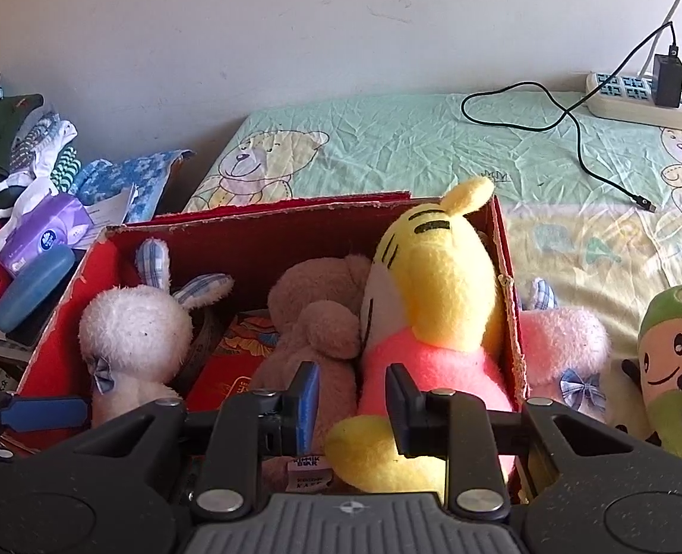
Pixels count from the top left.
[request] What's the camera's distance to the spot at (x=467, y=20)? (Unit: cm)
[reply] About 53.3 cm.
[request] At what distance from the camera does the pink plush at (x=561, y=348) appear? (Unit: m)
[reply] About 0.242 m.
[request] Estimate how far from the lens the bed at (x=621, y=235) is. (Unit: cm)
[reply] About 37.3 cm.
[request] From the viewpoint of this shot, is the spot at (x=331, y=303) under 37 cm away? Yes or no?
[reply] Yes.
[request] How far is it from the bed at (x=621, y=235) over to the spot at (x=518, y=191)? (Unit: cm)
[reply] About 12.2 cm.
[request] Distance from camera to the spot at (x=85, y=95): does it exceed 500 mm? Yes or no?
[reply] Yes.
